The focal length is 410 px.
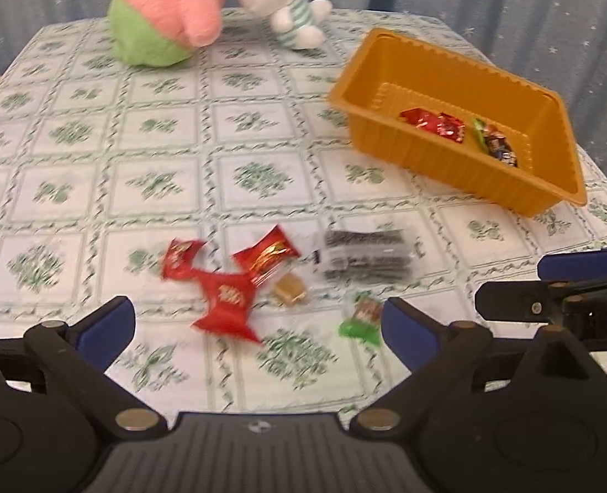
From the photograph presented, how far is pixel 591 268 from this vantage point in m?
0.193

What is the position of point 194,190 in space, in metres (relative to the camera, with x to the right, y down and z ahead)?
(-0.097, -0.049, 0.357)

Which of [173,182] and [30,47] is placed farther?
[30,47]

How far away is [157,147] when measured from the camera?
383 mm

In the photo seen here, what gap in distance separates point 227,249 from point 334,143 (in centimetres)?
16.9

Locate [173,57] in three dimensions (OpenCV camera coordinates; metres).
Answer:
(-0.159, -0.233, 0.453)

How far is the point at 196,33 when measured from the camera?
1.324 feet

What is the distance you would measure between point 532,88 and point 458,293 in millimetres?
309

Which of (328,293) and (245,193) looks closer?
(328,293)

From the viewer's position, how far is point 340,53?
55.2 cm

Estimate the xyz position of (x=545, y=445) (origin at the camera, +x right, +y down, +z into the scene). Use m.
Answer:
(0.040, 0.033, 0.053)

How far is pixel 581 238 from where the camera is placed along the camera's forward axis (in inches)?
14.88

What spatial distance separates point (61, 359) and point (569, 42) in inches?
41.90

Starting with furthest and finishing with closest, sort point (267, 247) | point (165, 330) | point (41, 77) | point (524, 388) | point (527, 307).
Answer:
point (41, 77)
point (267, 247)
point (165, 330)
point (527, 307)
point (524, 388)

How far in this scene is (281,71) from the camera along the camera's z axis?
49.7 centimetres

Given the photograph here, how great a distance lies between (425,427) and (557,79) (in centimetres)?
105.4

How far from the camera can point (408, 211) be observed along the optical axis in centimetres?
37.2

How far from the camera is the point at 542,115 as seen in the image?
44.9cm

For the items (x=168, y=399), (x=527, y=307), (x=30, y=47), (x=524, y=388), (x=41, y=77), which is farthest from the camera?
(x=30, y=47)

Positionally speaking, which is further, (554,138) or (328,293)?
(554,138)

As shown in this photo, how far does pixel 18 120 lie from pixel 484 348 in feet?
1.666

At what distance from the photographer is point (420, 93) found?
496 millimetres

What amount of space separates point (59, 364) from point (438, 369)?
0.078 metres
